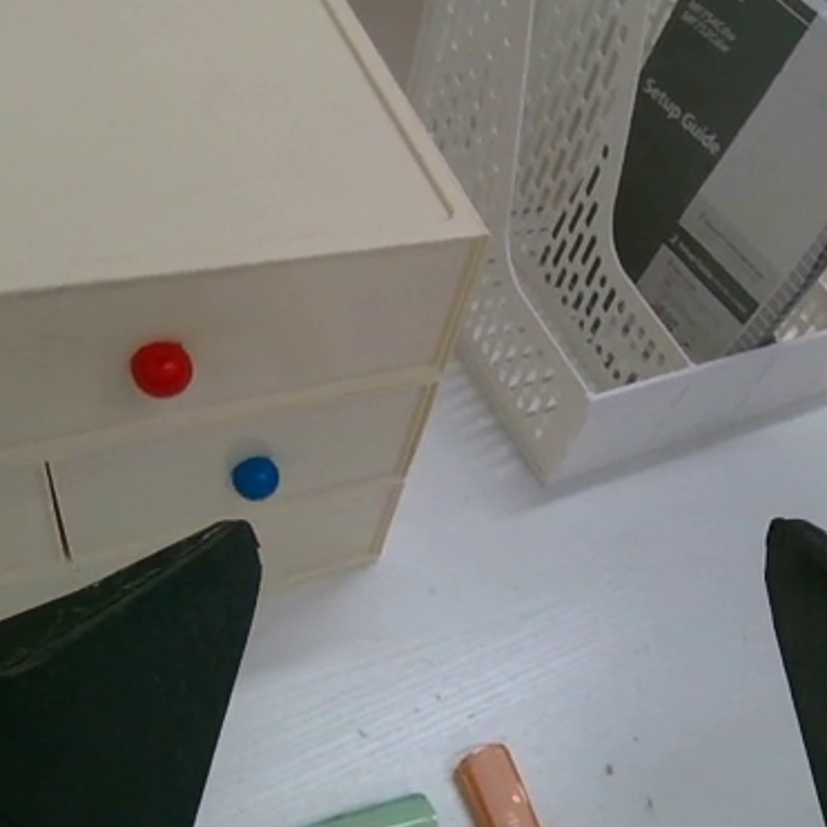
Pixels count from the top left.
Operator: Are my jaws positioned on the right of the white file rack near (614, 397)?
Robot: Nope
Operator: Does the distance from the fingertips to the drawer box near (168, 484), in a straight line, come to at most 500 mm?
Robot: Yep
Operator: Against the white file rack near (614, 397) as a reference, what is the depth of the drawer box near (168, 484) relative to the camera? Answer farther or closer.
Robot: Closer
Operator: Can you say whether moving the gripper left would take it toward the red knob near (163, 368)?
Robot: Yep
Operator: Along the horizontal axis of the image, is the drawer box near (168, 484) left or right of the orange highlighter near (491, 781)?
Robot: Left
